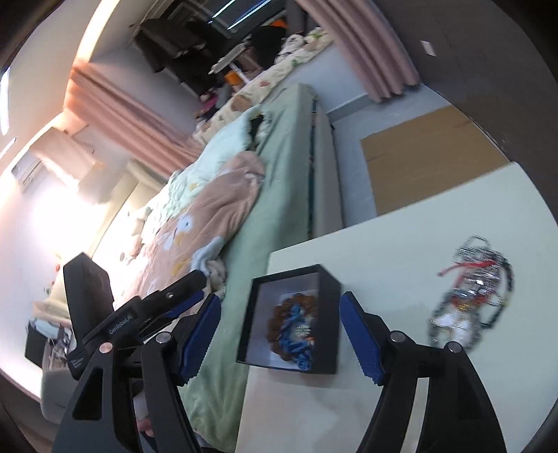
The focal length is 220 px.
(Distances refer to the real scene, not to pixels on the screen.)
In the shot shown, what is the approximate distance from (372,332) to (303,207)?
19.80 inches

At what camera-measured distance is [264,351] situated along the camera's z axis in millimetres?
254

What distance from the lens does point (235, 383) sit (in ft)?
0.913

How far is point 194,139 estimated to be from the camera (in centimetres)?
185.2

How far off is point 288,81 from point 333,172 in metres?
0.965

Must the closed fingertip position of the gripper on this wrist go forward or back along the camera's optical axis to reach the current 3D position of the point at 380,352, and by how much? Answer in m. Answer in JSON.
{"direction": "back", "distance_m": 0.062}

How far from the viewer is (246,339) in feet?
0.797

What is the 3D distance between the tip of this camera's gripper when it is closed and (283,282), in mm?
148

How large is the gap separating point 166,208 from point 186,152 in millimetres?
954

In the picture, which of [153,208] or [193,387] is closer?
[193,387]

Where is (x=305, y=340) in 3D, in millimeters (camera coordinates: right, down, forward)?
(29, 112, 215)

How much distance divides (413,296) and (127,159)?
2862 mm

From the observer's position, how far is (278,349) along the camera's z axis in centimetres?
24.4

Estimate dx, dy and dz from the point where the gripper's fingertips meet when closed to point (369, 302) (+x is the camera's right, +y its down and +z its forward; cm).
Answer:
(10.3, 3.8, 9.5)

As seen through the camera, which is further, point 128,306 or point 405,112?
point 405,112

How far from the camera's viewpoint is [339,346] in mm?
215

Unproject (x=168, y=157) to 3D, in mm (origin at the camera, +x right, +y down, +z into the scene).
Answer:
(-1156, -847, 1920)

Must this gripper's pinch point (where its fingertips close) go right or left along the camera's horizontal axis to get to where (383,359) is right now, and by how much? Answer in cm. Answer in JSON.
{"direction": "right", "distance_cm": 3.9}

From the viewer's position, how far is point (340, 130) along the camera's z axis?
1.384 meters

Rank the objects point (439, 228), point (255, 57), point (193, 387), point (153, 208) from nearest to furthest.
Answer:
point (439, 228) < point (193, 387) < point (153, 208) < point (255, 57)

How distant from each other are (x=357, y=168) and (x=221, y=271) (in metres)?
0.938

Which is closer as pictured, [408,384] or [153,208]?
[408,384]

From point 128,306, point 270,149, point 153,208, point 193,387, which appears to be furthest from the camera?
point 153,208

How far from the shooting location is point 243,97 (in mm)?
1439

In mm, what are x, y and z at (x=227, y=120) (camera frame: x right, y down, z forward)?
(-452, -1028, 1632)

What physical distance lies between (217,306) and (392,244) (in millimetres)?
221

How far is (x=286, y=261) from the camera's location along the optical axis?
1.166ft
